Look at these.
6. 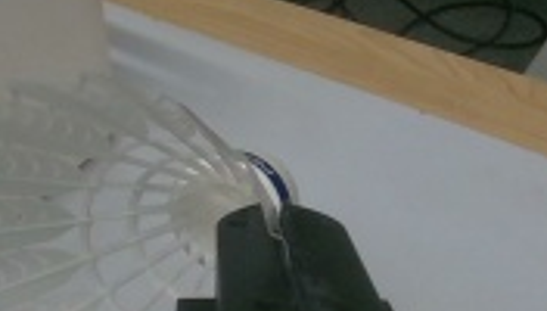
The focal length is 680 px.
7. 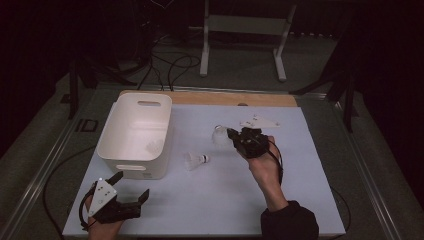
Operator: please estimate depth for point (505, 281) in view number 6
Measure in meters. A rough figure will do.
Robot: 0.32
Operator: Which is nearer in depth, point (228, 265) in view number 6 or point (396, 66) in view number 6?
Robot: point (228, 265) in view number 6
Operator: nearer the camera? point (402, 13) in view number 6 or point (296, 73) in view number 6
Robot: point (296, 73) in view number 6
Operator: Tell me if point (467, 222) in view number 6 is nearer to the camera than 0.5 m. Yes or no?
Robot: yes
